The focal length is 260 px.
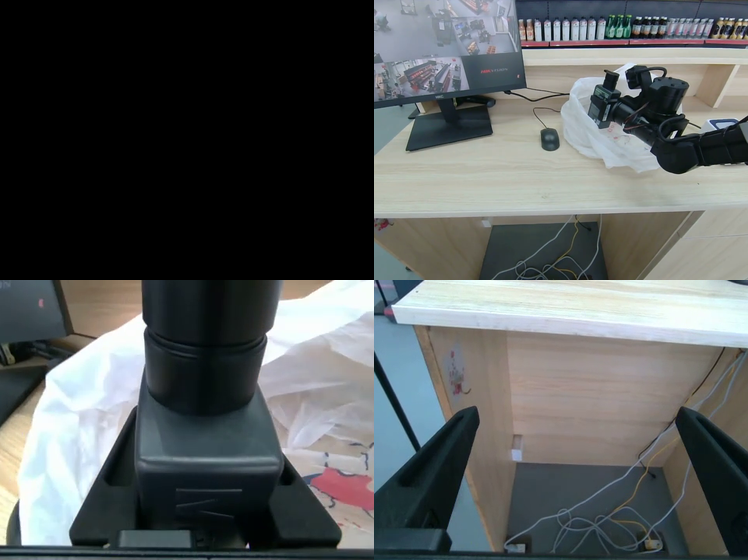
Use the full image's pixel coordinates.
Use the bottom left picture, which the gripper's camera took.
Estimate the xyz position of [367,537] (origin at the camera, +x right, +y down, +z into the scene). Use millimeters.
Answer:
(127, 83, 187)

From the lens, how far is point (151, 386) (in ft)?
0.242

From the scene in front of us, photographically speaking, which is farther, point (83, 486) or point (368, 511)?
point (368, 511)

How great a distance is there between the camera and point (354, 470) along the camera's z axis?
229 mm

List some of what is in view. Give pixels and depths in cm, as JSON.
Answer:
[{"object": "bag", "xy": [72, 428], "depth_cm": 12.9}, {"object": "bottle", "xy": [202, 420], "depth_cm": 6.9}]

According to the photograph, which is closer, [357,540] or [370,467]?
[357,540]

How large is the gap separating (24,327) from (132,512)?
304mm

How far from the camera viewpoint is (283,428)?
25.9cm

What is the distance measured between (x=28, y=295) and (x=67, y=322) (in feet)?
0.148

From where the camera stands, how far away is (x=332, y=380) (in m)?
0.223

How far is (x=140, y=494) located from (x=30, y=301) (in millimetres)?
297

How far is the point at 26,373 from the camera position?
42.0cm

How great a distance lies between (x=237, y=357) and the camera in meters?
0.061

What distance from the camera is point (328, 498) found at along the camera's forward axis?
0.695 ft

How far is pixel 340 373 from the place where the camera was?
0.212 m

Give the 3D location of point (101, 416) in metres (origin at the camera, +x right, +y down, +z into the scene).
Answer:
(-0.051, -0.002, 0.149)

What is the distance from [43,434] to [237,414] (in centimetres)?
9.7

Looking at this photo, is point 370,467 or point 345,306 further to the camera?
point 370,467
